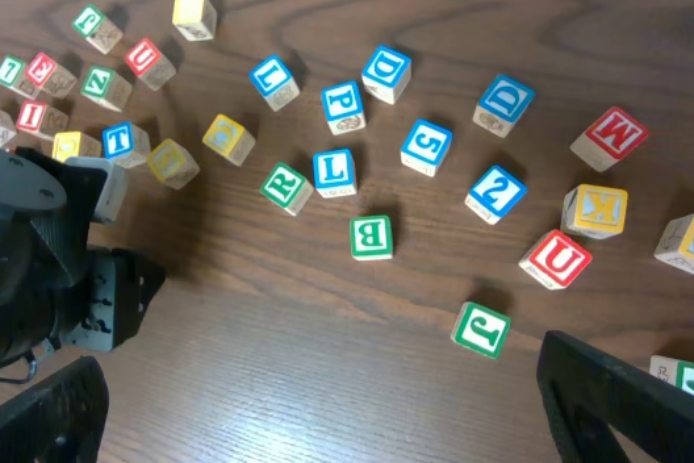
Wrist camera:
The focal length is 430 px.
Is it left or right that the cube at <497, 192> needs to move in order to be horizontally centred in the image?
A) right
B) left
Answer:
B)
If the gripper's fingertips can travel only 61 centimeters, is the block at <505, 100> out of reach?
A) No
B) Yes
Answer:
A)
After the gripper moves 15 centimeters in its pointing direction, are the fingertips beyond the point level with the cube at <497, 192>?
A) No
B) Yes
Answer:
A)
